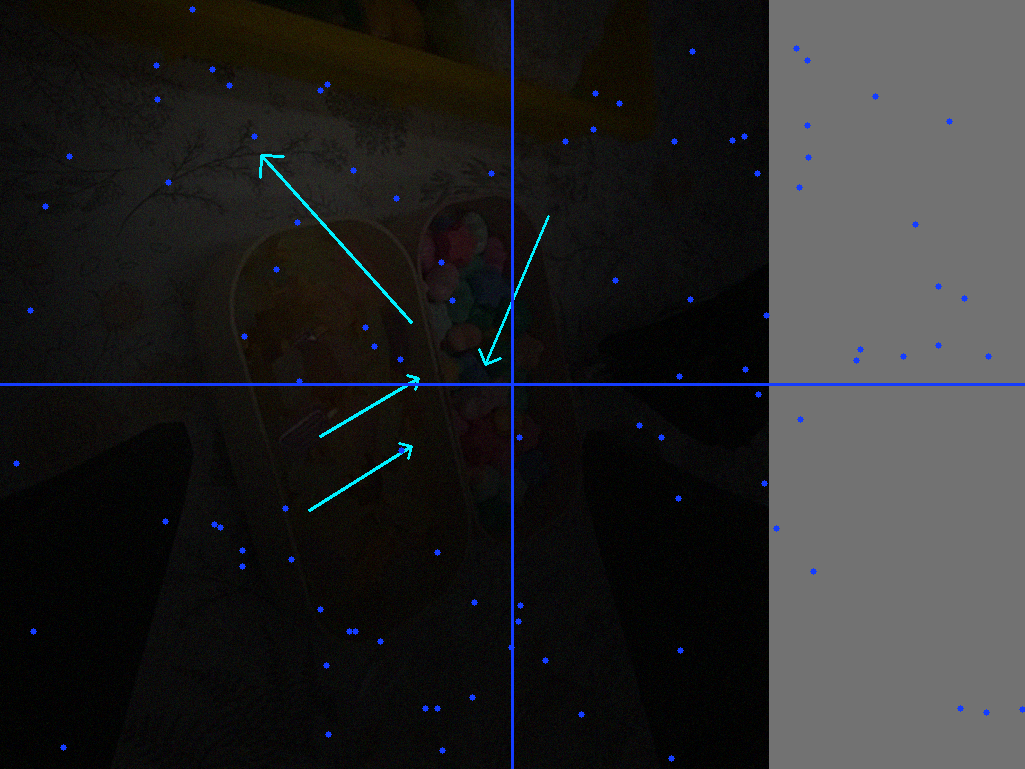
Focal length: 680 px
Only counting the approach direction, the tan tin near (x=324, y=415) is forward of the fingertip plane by 9.9 centimeters.
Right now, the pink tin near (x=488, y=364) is 23.9 centimeters from the gripper tips.
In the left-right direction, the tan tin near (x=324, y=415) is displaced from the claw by 2.9 centimeters left.
